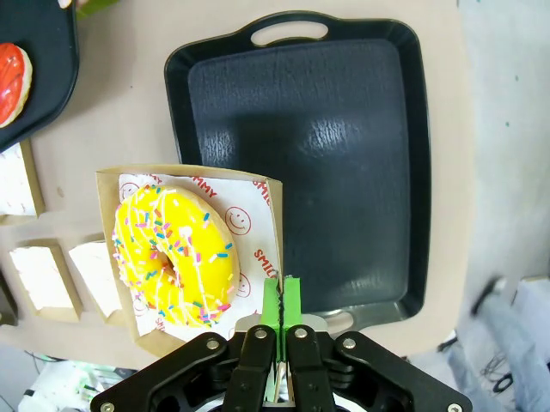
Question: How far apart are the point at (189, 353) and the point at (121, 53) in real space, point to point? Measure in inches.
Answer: About 15.1 in, straight-line.

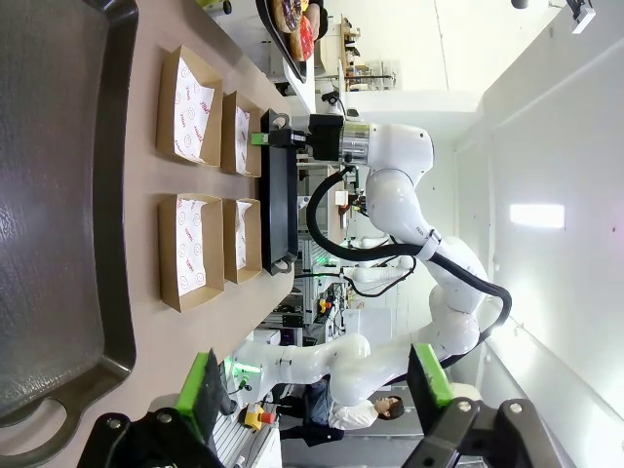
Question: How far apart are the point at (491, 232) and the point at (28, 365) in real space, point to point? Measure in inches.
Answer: About 165.6 in, straight-line.

